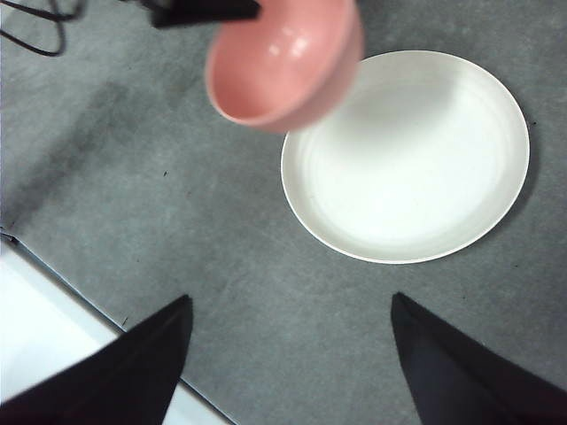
Estimate the depth separation of the surface at (x=81, y=25) relative to the surface at (x=408, y=145). [meters] Answer: 0.238 m
Which one is more in the foreground, the surface at (x=305, y=197) or the surface at (x=203, y=34)? Answer: The surface at (x=305, y=197)
What is the depth value of the surface at (x=167, y=53)? [meters] Answer: 0.511 m
How far do you reckon the surface at (x=452, y=149) is from the surface at (x=167, y=53)? [meters] Answer: 0.370 m
The surface at (x=452, y=149) is how far from the camera? [meters] Answer: 0.343 m
Estimate how far from the lens the surface at (x=224, y=301) is. [meters] Answer: 0.362 m
